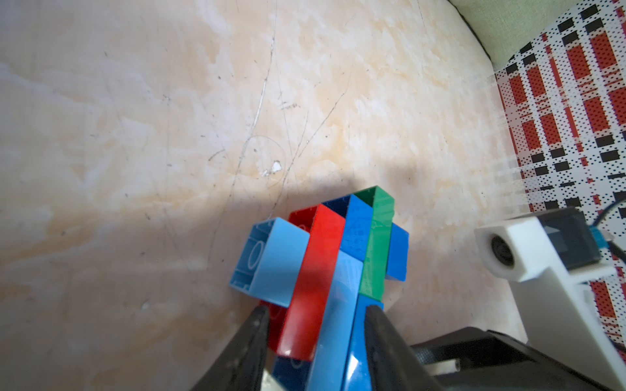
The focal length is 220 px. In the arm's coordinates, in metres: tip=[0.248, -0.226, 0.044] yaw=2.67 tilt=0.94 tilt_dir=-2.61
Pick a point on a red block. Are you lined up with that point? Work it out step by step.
Red block: at (324, 244)
Where the gripper would land, going straight down: (312, 316)
Gap right in the image ≈ 0.006 m
Gap up in the image ≈ 0.029 m
Image right, in the arm's axes = (cos(yaw), sin(yaw)) = (cos(2.67), sin(2.67)) = (-0.891, 0.454)
Image up, in the arm's axes = (-sin(yaw), cos(yaw)) = (-0.454, -0.891)
Move = gap right × image right + gap up × image up = 0.006 × (-0.891, 0.454) + 0.029 × (-0.454, -0.891) = (-0.019, -0.023) m
New position = tip + move = (0.248, -0.226) + (-0.019, -0.023) = (0.229, -0.249) m
Distance to move = √((-0.019)² + (-0.023)²) = 0.030 m
Lined up (within 0.02 m)? 0.030 ≥ 0.02, so no
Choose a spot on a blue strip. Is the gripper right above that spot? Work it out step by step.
Blue strip: at (338, 321)
Where the gripper would land, going straight down: (312, 316)
Gap right in the image ≈ 0.014 m
Gap up in the image ≈ -0.004 m
Image right, in the arm's axes = (cos(yaw), sin(yaw)) = (cos(2.67), sin(2.67)) = (-0.891, 0.454)
Image up, in the arm's axes = (-sin(yaw), cos(yaw)) = (-0.454, -0.891)
Move = gap right × image right + gap up × image up = 0.014 × (-0.891, 0.454) + (-0.004) × (-0.454, -0.891) = (-0.011, 0.010) m
New position = tip + move = (0.248, -0.226) + (-0.011, 0.010) = (0.237, -0.216) m
Distance to move = √((-0.011)² + 0.010²) = 0.015 m
Lined up (within 0.02 m)? 0.015 < 0.02, so yes
